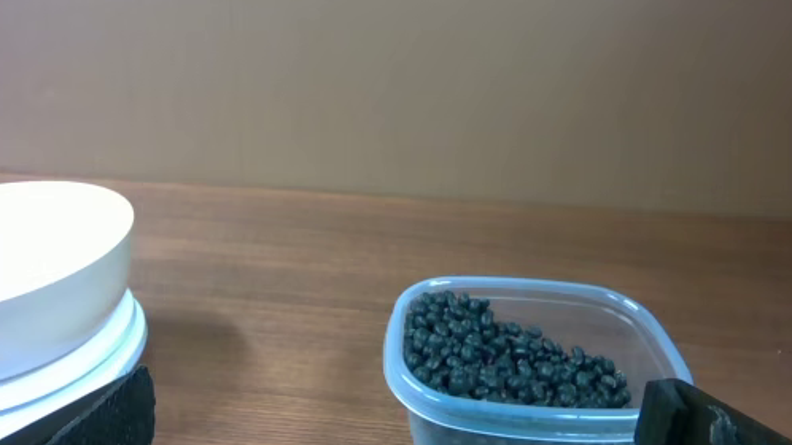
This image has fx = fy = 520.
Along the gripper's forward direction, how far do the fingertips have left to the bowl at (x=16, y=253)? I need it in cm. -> 25.3cm
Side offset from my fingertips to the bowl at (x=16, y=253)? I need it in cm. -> left by 28.5cm
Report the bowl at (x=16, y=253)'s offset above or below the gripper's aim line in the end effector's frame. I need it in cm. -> down by 11.0cm
